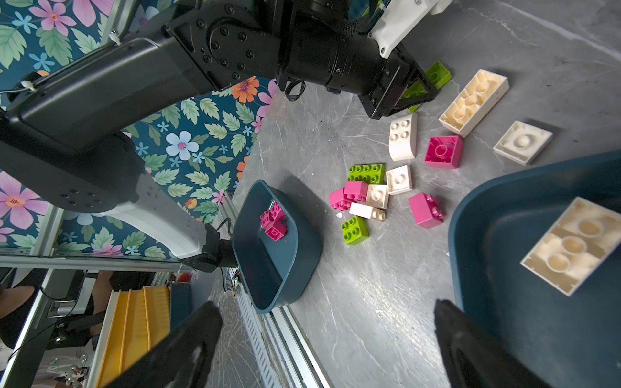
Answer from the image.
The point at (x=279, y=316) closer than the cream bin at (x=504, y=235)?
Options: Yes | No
No
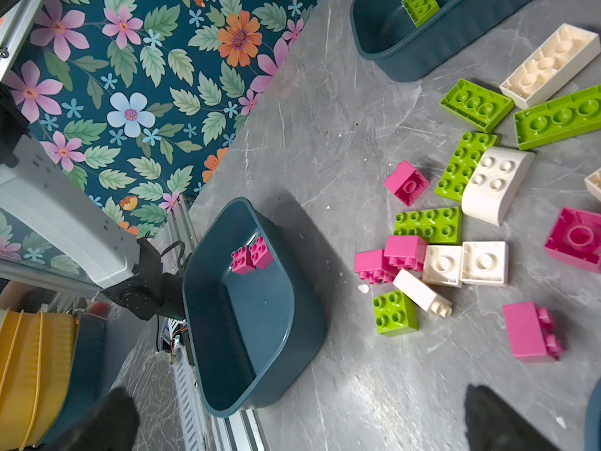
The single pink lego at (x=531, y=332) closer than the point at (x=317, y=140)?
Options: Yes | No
Yes
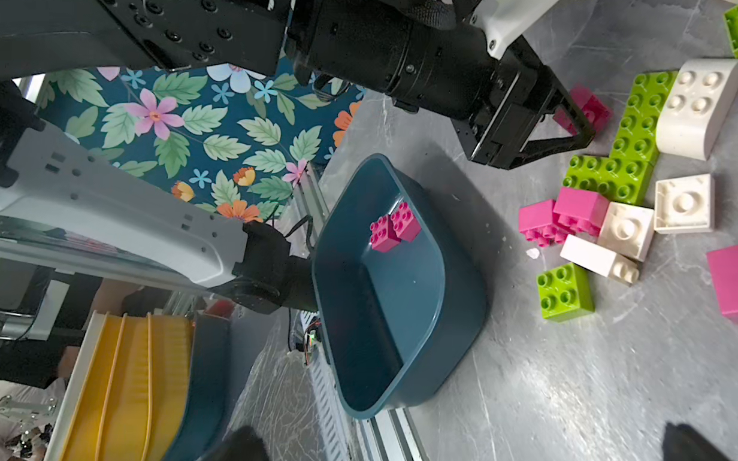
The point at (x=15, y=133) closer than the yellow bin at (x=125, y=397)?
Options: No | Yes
Yes
